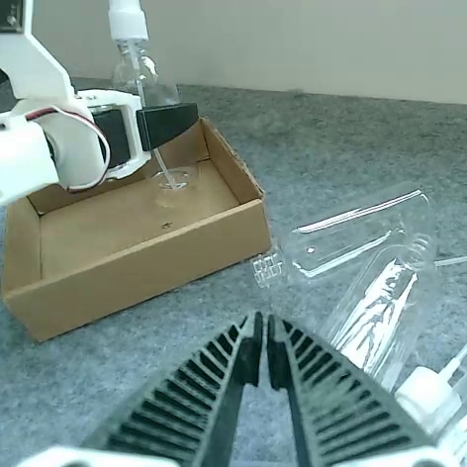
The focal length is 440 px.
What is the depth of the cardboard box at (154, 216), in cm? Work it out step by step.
Physical span ≈ 15.7 cm
Edge pixels: (1, 280), (251, 177)
Span in the image = √((251 − 1)² + (280 − 177)²) = 270 px
Depth = focal length × physical span ÷ span in the image = 440 × 15.7 ÷ 270 = 25.6 cm
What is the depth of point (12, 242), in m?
0.281
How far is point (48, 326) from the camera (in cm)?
25.8
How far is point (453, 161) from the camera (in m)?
0.354
